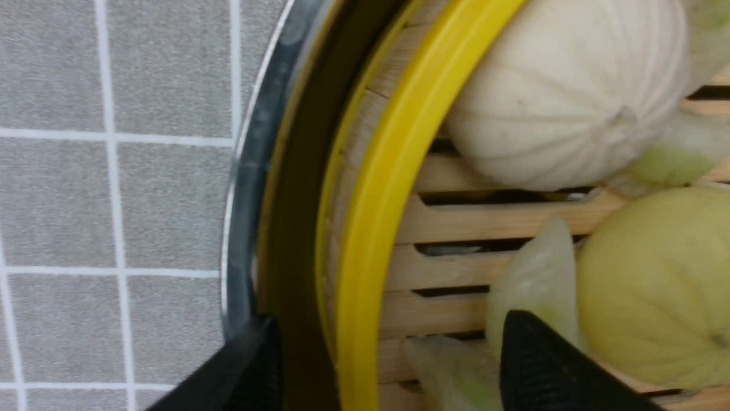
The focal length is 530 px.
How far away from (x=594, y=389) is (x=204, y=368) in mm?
63

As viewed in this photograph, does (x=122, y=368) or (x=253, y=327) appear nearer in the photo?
(x=253, y=327)

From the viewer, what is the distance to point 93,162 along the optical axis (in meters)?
0.19

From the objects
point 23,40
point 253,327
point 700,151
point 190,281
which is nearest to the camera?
point 253,327

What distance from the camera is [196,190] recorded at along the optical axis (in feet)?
0.63

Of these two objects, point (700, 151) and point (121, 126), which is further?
point (121, 126)

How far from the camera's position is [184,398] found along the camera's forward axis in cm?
8.1

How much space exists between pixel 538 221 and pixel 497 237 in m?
0.01

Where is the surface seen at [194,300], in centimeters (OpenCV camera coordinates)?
(-6.4, 3.6, 20.4)

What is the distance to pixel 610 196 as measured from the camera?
0.14 m

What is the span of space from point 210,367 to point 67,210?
128mm

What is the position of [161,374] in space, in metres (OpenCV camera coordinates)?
(-0.079, 0.066, 0.211)

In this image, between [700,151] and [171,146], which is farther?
[171,146]

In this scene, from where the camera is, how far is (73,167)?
0.19 meters

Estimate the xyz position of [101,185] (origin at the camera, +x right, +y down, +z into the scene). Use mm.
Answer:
(-91, -7, 188)

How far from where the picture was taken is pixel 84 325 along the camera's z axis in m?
0.20

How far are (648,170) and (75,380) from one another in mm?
209

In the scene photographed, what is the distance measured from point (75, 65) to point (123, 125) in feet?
0.07

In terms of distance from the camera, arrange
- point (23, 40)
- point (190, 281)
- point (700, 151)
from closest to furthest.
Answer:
1. point (700, 151)
2. point (23, 40)
3. point (190, 281)

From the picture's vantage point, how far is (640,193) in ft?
0.44

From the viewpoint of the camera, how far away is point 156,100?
183 millimetres

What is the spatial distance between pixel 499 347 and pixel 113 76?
14.7 cm

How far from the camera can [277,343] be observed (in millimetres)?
108
